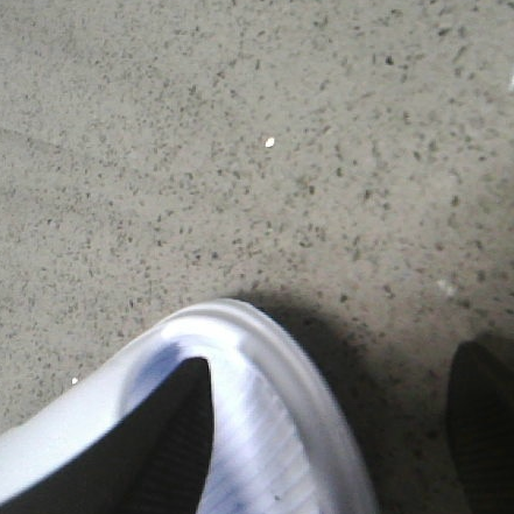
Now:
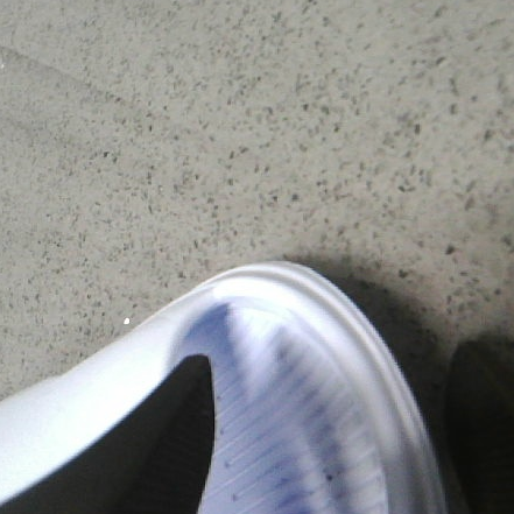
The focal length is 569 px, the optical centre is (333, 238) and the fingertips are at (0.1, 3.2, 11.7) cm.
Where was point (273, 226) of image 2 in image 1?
[197, 283]
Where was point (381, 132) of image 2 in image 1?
[283, 193]
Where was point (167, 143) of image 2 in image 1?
[103, 209]
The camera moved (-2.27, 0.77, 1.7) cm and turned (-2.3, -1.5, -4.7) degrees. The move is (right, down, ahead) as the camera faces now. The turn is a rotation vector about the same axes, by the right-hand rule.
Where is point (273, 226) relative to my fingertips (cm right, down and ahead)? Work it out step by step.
Same point in image 1: (197, 283)
Lens distortion: small
Without the rotation = (197, 283) rotated by (2.3, 1.5, 4.7) degrees = (211, 249)
Disparity in x = 211 - 273 = -62 px
Pixels from centre = 211 - 333 = -122 px
Depth = (focal length * move right - pixels from centre * move ahead) / disparity = (569 * (-2.27) - (-122) * 1.7) / (-62) = (-1291.63 - (-207.4)) / (-62) = -1084.23 / (-62) = 17.5 cm
Right of the camera = (x - centre x) * depth / focal length = (273 - 333) * 17.5 / 569 = -1.8 cm
Down from the camera = (y - centre y) * depth / focal length = (226 - 238) * 17.5 / 569 = -0.4 cm
From the fingertips = (right, down, depth) - fingertips = (-1.8, -0.4, 17.5) - (0.1, 3.2, 11.7) = (-1.9, -3.6, 5.8) cm
Is that point where the fingertips would close? no
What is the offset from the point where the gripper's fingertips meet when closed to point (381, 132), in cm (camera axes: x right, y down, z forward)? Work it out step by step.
Same point in image 1: (283, 193)
Lens distortion: small
Without the rotation = (283, 193) rotated by (2.3, 1.5, 4.7) degrees = (303, 167)
Disparity in x = 303 - 381 = -78 px
Pixels from centre = 303 - 333 = -30 px
Depth = (focal length * move right - pixels from centre * move ahead) / disparity = (569 * (-2.27) - (-30) * 1.7) / (-78) = (-1291.63 - (-51)) / (-78) = -1240.63 / (-78) = 15.9 cm
Right of the camera = (x - centre x) * depth / focal length = (381 - 333) * 15.9 / 569 = 1.3 cm
Down from the camera = (y - centre y) * depth / focal length = (132 - 238) * 15.9 / 569 = -3.0 cm
From the fingertips = (right, down, depth) - fingertips = (1.3, -3.0, 15.9) - (0.1, 3.2, 11.7) = (1.2, -6.2, 4.2) cm
Is that point where the fingertips would close? no
